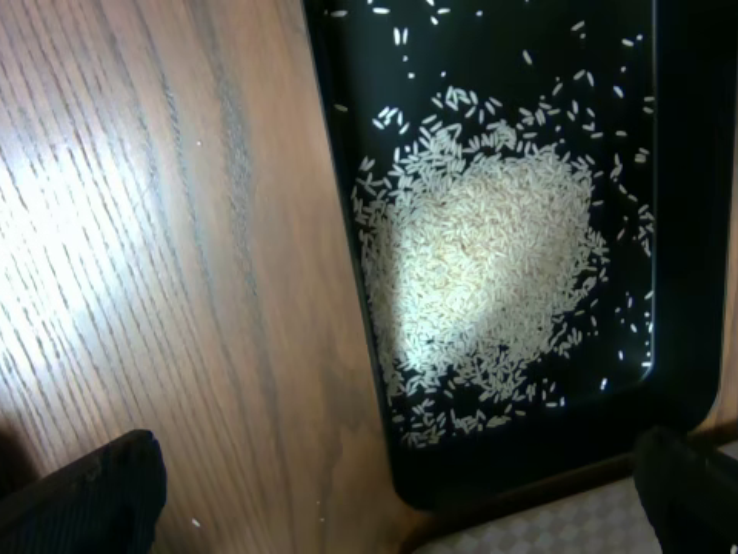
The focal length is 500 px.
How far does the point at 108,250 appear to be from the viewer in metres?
0.228

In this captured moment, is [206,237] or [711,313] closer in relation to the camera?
[206,237]

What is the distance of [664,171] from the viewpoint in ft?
0.851

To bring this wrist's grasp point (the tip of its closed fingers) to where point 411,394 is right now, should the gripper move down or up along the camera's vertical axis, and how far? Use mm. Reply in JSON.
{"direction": "down", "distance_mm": 31}

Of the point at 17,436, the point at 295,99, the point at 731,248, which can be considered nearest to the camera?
the point at 295,99

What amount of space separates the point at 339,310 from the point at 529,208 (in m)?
0.111

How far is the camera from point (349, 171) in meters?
0.234

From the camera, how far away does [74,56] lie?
0.674 ft

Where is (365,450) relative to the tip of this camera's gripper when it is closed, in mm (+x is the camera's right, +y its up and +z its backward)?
(-6, -63, -186)

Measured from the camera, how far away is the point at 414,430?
0.281 metres

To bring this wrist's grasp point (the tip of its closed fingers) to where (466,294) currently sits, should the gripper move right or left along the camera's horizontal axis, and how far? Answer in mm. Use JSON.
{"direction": "right", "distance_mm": 47}

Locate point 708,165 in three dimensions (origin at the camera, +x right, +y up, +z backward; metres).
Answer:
(0.170, 0.056, -0.240)

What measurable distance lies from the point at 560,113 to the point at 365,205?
108 millimetres

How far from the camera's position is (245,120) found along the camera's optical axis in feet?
0.731

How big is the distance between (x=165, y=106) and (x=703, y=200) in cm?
26.2

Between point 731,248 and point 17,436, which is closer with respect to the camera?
point 17,436

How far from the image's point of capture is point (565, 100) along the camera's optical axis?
0.242 m

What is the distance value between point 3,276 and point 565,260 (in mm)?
269

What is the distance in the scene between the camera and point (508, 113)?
239mm

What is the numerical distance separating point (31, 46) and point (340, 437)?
22.6cm

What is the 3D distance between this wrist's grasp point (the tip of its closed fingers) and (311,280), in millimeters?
160

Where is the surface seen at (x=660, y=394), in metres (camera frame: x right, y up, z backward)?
(0.178, -0.072, -0.293)

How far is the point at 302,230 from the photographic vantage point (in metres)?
0.241

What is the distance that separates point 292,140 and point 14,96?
11.0 centimetres

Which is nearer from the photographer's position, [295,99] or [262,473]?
[295,99]

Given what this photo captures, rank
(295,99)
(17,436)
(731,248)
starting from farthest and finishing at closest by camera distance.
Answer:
(731,248), (17,436), (295,99)

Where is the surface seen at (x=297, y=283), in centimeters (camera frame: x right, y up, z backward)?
(-3.5, -0.3, -24.7)
